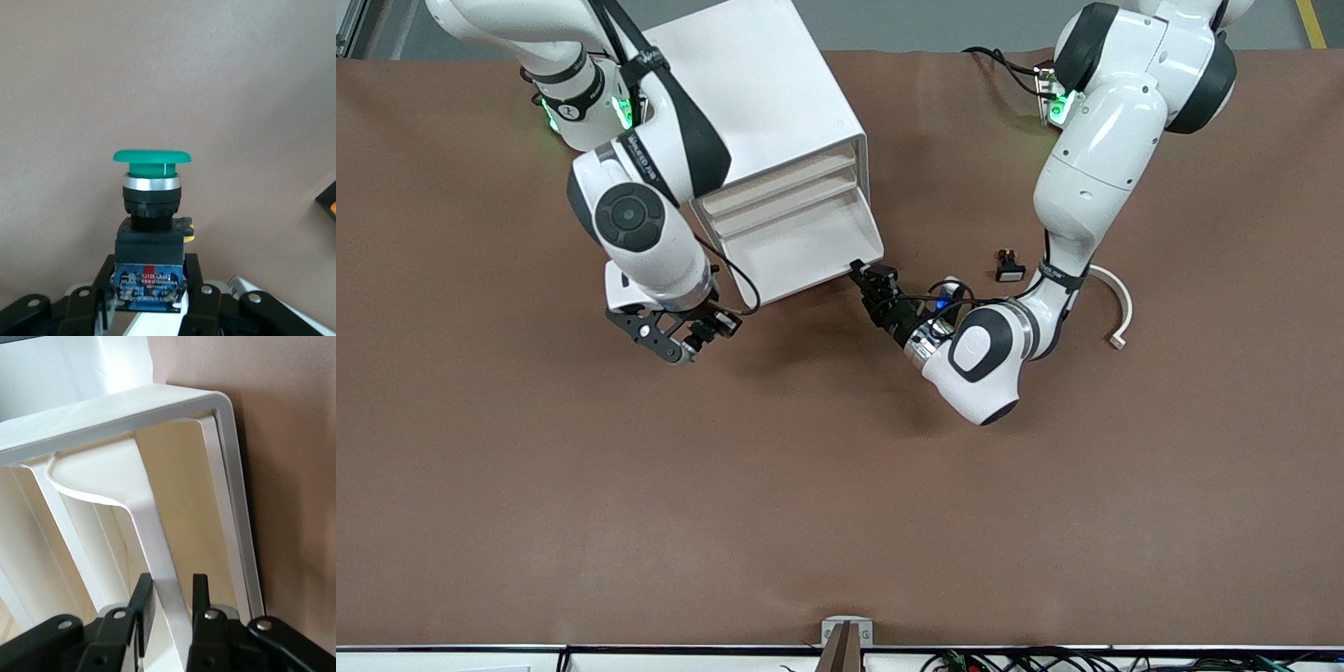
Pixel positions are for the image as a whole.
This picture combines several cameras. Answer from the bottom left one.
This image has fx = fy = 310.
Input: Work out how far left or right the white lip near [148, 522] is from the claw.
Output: 1.1 cm to the left
